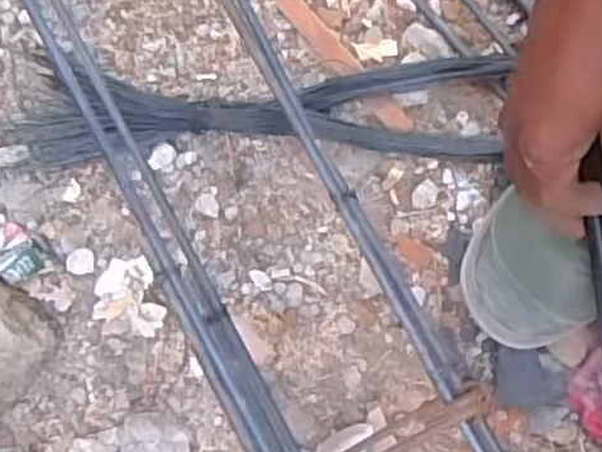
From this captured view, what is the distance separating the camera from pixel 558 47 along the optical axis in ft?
1.174

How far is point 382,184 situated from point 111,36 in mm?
235

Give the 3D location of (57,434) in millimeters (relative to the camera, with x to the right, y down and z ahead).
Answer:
(-160, 138, 544)

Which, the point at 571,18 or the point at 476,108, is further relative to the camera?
the point at 476,108

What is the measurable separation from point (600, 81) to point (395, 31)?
0.234 metres

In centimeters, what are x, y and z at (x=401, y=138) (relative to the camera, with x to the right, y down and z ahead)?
(7.2, -6.2, 53.3)

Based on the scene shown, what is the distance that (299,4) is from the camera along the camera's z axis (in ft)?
1.896

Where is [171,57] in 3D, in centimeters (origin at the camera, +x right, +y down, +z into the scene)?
(-9.6, -12.7, 57.9)

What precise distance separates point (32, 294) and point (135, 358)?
0.300 feet

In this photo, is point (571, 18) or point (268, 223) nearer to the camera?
point (571, 18)

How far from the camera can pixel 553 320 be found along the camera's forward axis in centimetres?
47.0

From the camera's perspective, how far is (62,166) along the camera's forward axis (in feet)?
1.875

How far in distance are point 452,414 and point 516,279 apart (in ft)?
0.458

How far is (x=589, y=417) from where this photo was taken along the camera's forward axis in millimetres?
505

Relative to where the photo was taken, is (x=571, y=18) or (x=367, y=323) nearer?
(x=571, y=18)

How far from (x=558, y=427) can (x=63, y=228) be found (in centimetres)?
37.2

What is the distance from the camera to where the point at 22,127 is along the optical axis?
580mm

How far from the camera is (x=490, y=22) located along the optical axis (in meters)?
0.558

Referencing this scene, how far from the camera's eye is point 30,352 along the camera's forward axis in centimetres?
54.0

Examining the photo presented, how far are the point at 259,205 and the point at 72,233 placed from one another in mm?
134

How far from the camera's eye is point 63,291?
22.27 inches
